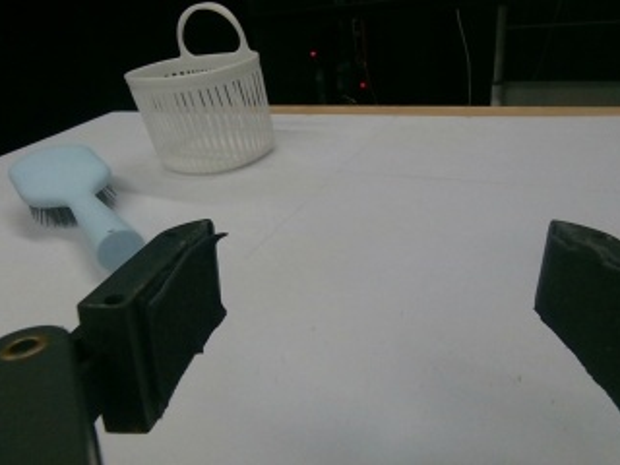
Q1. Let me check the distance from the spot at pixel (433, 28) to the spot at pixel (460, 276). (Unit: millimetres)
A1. They're about 1673 millimetres apart.

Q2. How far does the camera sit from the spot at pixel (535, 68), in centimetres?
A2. About 148.5 centimetres from the camera.

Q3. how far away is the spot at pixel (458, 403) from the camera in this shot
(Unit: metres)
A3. Its depth is about 0.162 metres.

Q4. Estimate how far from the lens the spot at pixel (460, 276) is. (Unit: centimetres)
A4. 22.6 centimetres, roughly.

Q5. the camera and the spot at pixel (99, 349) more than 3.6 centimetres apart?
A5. yes

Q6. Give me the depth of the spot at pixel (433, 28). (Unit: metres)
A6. It's roughly 1.621 metres from the lens.

